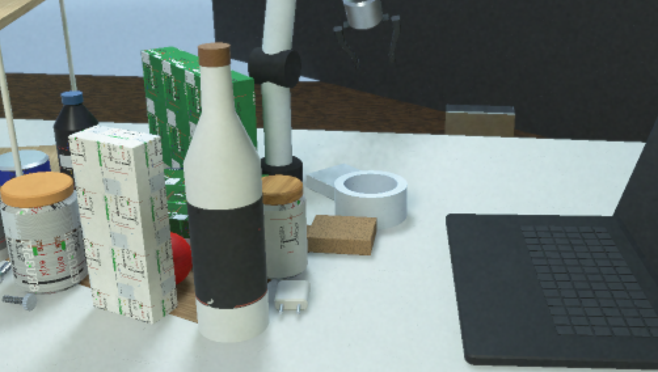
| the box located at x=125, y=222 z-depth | 80.6 cm |
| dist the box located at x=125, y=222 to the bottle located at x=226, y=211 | 12.5 cm |
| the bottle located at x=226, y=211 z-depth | 75.1 cm |
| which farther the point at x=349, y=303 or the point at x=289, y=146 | the point at x=289, y=146 |
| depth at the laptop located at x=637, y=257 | 93.9 cm |
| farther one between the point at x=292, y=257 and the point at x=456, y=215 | the point at x=456, y=215 |
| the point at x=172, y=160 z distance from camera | 127.7 cm |
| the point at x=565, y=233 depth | 100.4 cm |
